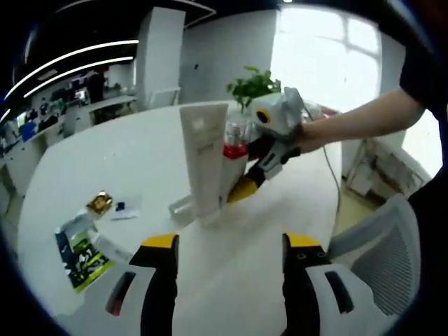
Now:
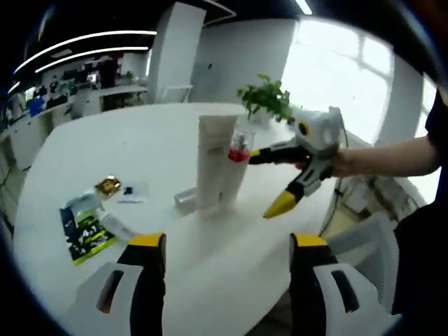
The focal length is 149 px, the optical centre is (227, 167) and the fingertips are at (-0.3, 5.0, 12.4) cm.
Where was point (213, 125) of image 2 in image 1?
[199, 119]
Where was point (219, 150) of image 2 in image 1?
[210, 148]
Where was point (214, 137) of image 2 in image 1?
[202, 133]
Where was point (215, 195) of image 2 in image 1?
[214, 200]
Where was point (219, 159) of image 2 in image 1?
[211, 158]
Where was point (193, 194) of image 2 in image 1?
[189, 202]
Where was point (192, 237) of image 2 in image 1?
[194, 252]
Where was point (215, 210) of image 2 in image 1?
[216, 217]
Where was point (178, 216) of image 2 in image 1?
[175, 229]
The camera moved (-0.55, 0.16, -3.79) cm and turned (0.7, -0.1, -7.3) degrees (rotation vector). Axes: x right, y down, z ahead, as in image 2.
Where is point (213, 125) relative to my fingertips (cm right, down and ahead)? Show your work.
Match in image 1: (199, 119)
Lens distortion: small
Corrected for the turn = (199, 119) rotated by (-0.7, 0.1, 7.3) degrees = (206, 118)
Parallax in x = 206 - 213 = -7 px, too small to triangulate
Depth: about 18.2 cm
Right of the camera = (x - centre x) * depth / focal length = (213 - 227) * 18.2 / 149 = -1.7 cm
Down from the camera = (y - centre y) * depth / focal length = (125 - 167) * 18.2 / 149 = -5.1 cm
Offset = (right, down, depth) - fingertips = (-1.7, -5.1, 18.2) - (-0.3, 5.0, 12.4) = (-1.4, -10.1, 5.8) cm
Between the fingers? no
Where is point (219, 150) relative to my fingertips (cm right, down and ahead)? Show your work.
Match in image 1: (210, 148)
Lens distortion: small
Corrected for the turn = (210, 148) rotated by (-0.7, 0.1, 7.3) degrees = (213, 148)
Parallax in x = 213 - 219 = -6 px, too small to triangulate
Depth: about 20.7 cm
Right of the camera = (x - centre x) * depth / focal length = (219 - 227) * 20.7 / 149 = -1.1 cm
Down from the camera = (y - centre y) * depth / focal length = (150 - 167) * 20.7 / 149 = -2.4 cm
Offset = (right, down, depth) - fingertips = (-1.1, -2.4, 20.7) - (-0.3, 5.0, 12.4) = (-0.8, -7.4, 8.3) cm
Between the fingers? no
